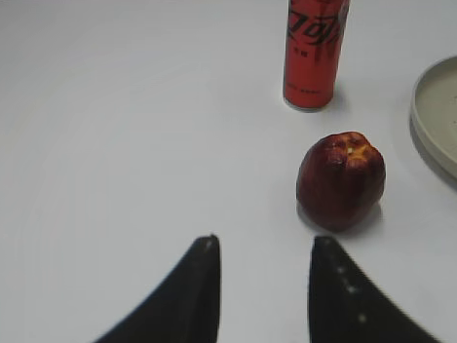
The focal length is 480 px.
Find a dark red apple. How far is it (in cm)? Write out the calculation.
Pixel: (341, 181)
Edges: (306, 214), (374, 146)
Apparent span = sqrt((374 - 306)^2 + (214 - 146)^2) = 96 px
True span: about 7.3 cm
Distance = focal length * true span / apparent span = 480 * 7.3 / 96 = 36.5 cm
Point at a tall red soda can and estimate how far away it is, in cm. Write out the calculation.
Pixel: (315, 35)
Edges: (287, 31), (342, 39)
Apparent span = sqrt((342 - 287)^2 + (39 - 31)^2) = 56 px
True span: about 5.1 cm
Distance = focal length * true span / apparent span = 480 * 5.1 / 56 = 43.7 cm
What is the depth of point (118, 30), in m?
0.59
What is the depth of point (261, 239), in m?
0.38
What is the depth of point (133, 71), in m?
0.54
